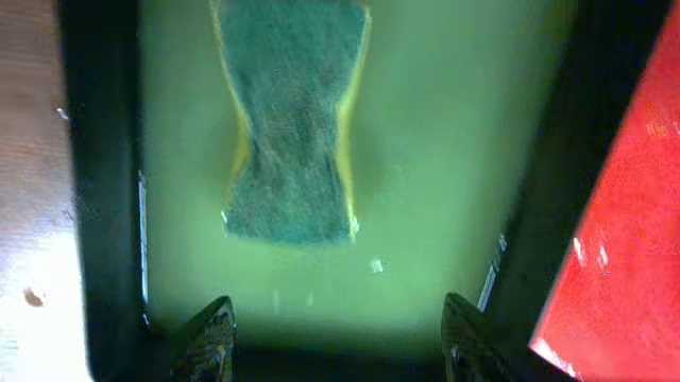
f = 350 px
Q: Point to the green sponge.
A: x=294, y=118
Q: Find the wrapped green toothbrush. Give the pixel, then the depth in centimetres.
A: I don't see the wrapped green toothbrush anywhere in the frame.
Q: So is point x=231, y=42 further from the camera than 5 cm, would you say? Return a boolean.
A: True
